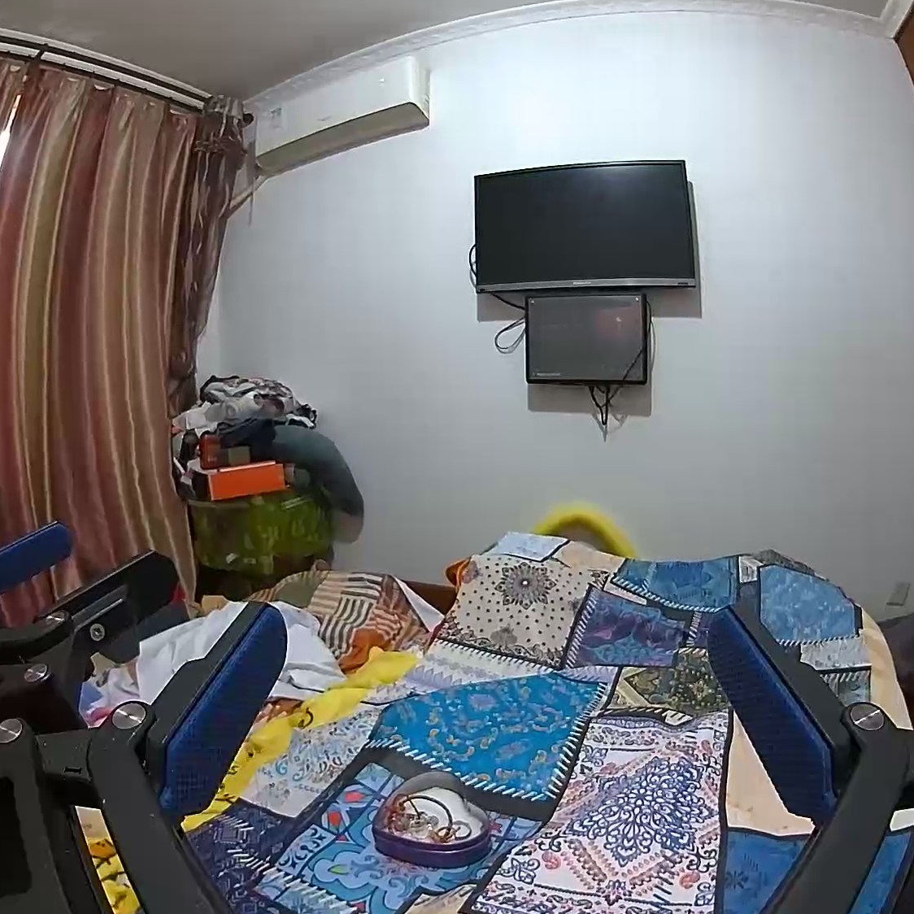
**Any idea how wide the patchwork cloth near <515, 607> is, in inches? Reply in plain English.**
The width across the patchwork cloth near <515, 607> works out to 8.5 inches.

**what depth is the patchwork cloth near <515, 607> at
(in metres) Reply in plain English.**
The estimated depth of the patchwork cloth near <515, 607> from the camera is 0.846 metres.

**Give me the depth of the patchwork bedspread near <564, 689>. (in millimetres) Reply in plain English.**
The patchwork bedspread near <564, 689> is at a depth of 625 millimetres.

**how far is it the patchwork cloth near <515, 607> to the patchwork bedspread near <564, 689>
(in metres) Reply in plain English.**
The segment joining the patchwork cloth near <515, 607> and the patchwork bedspread near <564, 689> has a length of 0.235 metres.

